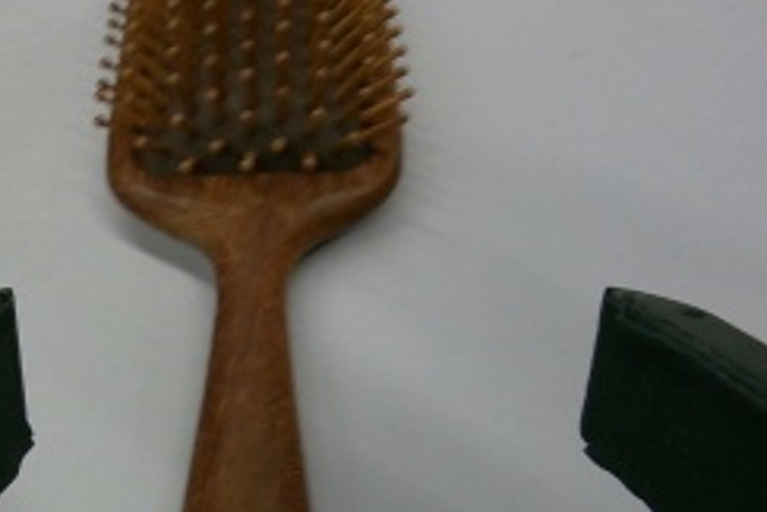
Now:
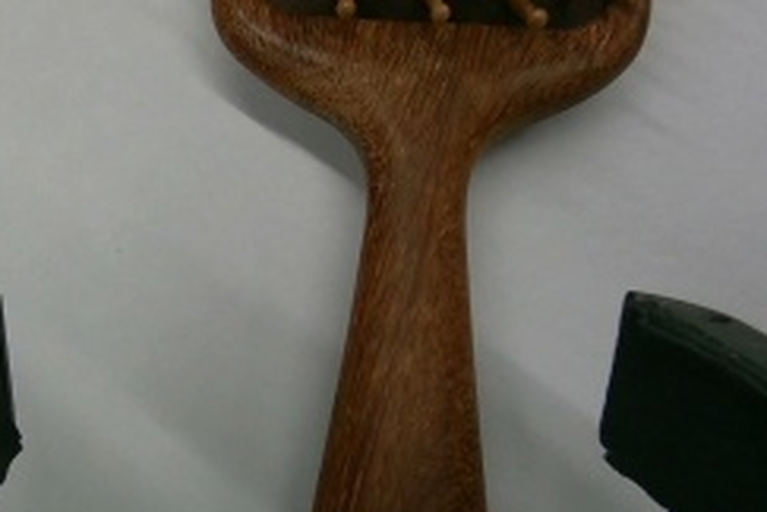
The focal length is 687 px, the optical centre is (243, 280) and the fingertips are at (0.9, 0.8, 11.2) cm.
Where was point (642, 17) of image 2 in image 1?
[396, 159]
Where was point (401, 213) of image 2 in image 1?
[236, 297]
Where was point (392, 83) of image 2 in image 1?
[228, 214]
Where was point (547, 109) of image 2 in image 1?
[339, 223]
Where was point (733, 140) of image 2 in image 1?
[483, 237]
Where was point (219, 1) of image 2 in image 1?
[111, 172]
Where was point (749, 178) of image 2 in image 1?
[498, 261]
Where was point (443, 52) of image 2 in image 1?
[261, 191]
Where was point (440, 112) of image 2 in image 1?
[261, 230]
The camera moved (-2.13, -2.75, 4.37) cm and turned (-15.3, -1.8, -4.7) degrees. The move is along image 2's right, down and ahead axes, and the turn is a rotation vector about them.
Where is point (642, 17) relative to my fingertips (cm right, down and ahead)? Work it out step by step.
In image 1: (396, 159)
Lens distortion: small
With the camera's turn undone = (396, 159) rotated by (15.3, 1.8, 4.7) degrees = (452, -30)
Parallax in x = 452 − 642 = -190 px
Pixels from centre = 452 − 243 = 209 px
Depth = (focal length × move right − pixels from centre × move ahead) ÷ parallax = (687 × (-2.13) − 209 × 4.37) ÷ (-190) = (-1463.31 − 913.33) ÷ (-190) = -2376.64 ÷ (-190) = 12.5 cm
Right of the camera = (x − centre x) × depth ÷ focal length = (642 − 243) × 12.5 ÷ 687 = 7.3 cm
Down from the camera = (y − centre y) × depth ÷ focal length = (17 − 280) × 12.5 ÷ 687 = -4.8 cm
Offset = (right, down, depth) − fingertips = (7.3, -4.8, 12.5) − (0.9, 0.8, 11.2) = (6.4, -5.6, 1.3) cm
Between the fingers? no
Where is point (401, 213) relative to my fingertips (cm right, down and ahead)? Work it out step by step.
In image 1: (236, 297)
Lens distortion: small
With the camera's turn undone = (236, 297) rotated by (15.3, 1.8, 4.7) degrees = (264, 111)
Parallax in x = 264 − 401 = -137 px
Pixels from centre = 264 − 243 = 21 px
Depth = (focal length × move right − pixels from centre × move ahead) ÷ parallax = (687 × (-2.13) − 21 × 4.37) ÷ (-137) = (-1463.31 − 91.77) ÷ (-137) = -1555.08 ÷ (-137) = 11.4 cm
Right of the camera = (x − centre x) × depth ÷ focal length = (401 − 243) × 11.4 ÷ 687 = 2.6 cm
Down from the camera = (y − centre y) × depth ÷ focal length = (213 − 280) × 11.4 ÷ 687 = -1.1 cm
Offset = (right, down, depth) − fingertips = (2.6, -1.1, 11.4) − (0.9, 0.8, 11.2) = (1.7, -1.9, 0.2) cm
Between the fingers? no
